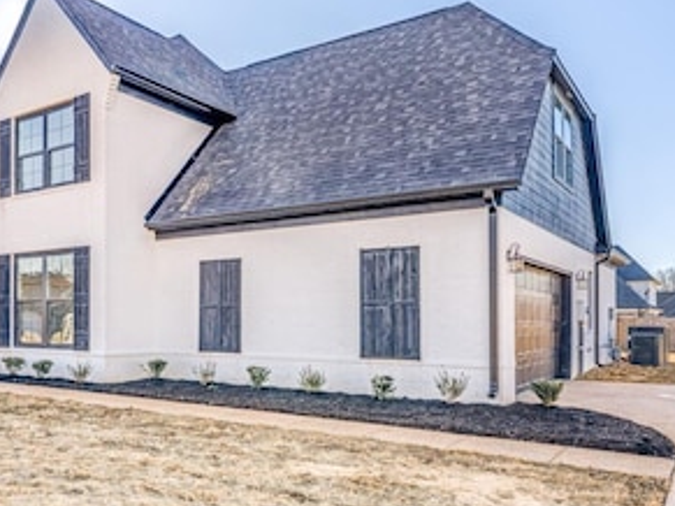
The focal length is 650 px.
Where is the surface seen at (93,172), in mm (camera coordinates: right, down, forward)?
(-4974, -1662, 12625)

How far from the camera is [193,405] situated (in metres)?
10.4

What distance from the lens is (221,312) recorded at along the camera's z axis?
12.8 metres

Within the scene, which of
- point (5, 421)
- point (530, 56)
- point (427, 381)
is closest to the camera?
point (5, 421)

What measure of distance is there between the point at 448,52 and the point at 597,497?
1013 cm

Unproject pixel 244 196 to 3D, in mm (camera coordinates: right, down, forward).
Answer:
(-1869, -1123, 12778)

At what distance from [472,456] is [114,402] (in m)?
5.78

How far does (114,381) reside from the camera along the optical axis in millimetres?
12373

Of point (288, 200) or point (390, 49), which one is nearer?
point (288, 200)

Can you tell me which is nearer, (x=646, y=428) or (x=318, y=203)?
(x=646, y=428)

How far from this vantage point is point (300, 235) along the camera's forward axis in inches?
483

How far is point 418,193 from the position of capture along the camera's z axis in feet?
36.3

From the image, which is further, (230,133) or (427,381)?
(230,133)

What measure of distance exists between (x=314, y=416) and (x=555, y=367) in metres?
7.77

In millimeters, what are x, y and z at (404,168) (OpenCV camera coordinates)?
(1029, -1433, 11676)

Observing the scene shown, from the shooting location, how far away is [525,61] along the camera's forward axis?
13035 mm

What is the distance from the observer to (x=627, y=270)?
1779 inches

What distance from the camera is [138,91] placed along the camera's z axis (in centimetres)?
1333

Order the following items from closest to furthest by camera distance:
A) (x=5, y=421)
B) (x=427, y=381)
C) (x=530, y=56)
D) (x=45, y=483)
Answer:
(x=45, y=483), (x=5, y=421), (x=427, y=381), (x=530, y=56)

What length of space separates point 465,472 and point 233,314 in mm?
6882

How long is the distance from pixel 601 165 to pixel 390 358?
1003cm

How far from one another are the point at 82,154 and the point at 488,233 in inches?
310

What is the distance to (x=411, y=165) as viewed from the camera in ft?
38.2
